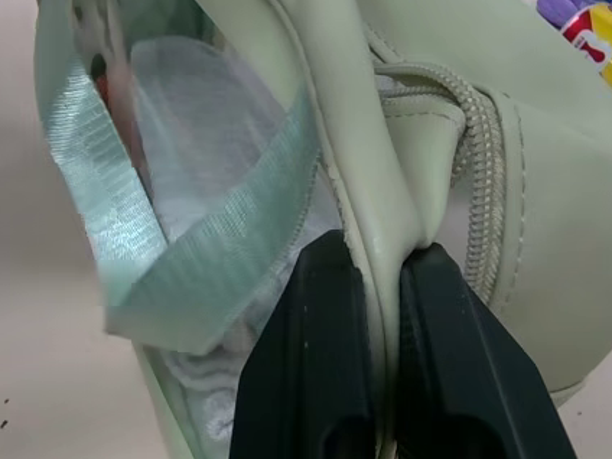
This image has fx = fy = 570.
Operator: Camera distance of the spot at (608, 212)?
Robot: 10.4 cm
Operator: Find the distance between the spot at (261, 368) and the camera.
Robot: 6.6 cm
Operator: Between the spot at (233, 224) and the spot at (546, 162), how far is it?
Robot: 5.7 cm
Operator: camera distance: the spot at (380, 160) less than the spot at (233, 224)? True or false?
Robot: true
